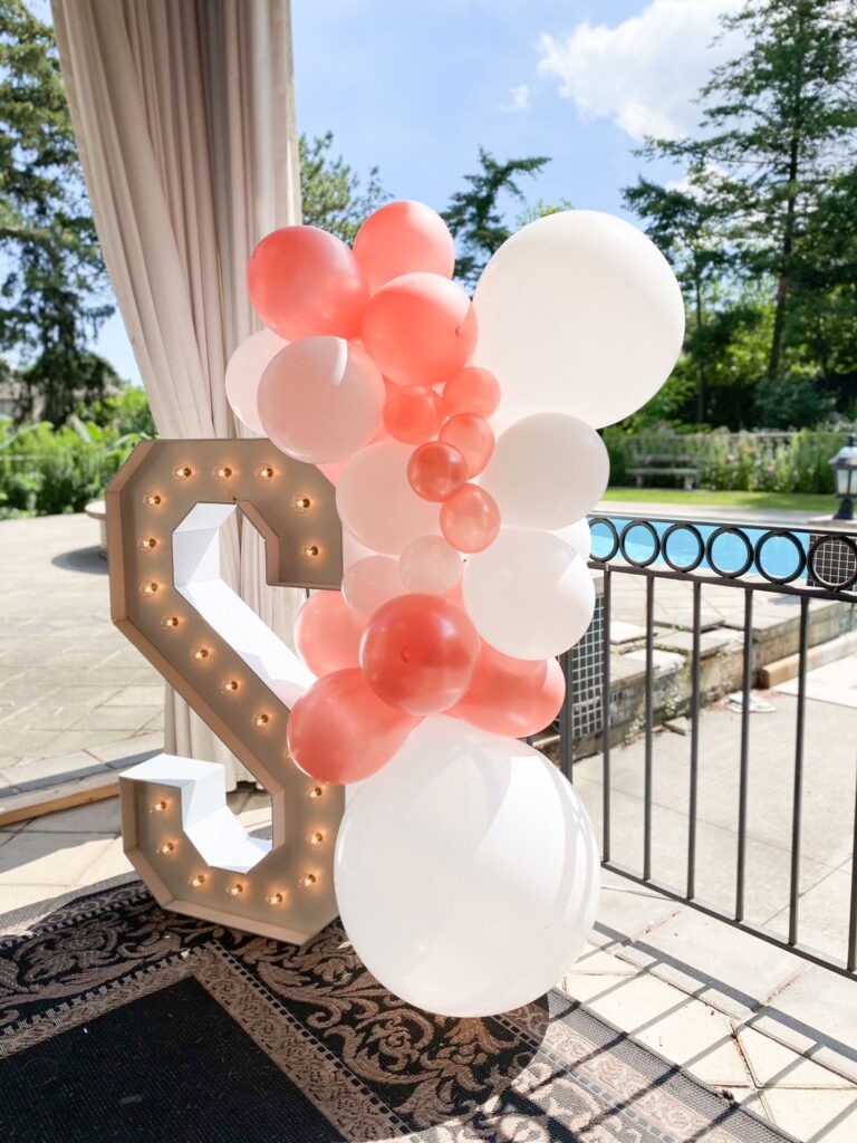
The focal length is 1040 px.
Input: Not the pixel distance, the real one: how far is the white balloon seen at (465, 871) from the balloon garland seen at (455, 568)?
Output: roughly 0.67 m
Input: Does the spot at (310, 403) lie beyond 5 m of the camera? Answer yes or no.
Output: no
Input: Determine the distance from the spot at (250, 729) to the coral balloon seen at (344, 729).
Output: roughly 0.77 m
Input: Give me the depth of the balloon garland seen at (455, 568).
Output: roughly 2.38 m
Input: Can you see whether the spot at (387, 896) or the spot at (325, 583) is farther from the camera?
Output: the spot at (325, 583)
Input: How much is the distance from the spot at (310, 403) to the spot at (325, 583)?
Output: roughly 0.69 m
